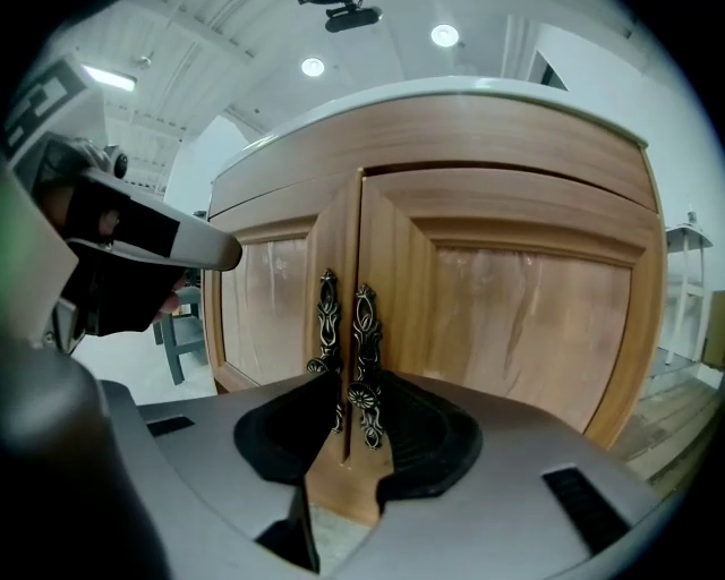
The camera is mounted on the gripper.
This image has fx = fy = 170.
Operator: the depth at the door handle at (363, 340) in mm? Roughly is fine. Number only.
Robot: 110
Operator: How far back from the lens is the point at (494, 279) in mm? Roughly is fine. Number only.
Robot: 93
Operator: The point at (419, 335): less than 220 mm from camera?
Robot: yep
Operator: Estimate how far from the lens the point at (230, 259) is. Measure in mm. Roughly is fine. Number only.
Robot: 96
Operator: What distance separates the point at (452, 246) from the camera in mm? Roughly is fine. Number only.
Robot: 107
